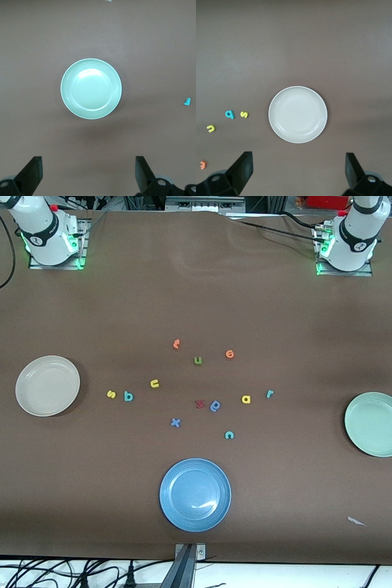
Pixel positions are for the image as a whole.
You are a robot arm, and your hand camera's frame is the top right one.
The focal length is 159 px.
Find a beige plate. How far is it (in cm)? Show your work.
Position in the image: (298, 114)
Edge pixels: (268, 114), (327, 114)
Span in pixels = 327 - 268 = 59 px
Physical span ~ 20.0 cm
Distance = focal length * physical span / span in pixels = 159 * 20.0 / 59 = 53.9 cm
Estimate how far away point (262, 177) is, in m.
0.600
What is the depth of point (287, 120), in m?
0.558
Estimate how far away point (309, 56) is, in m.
0.526
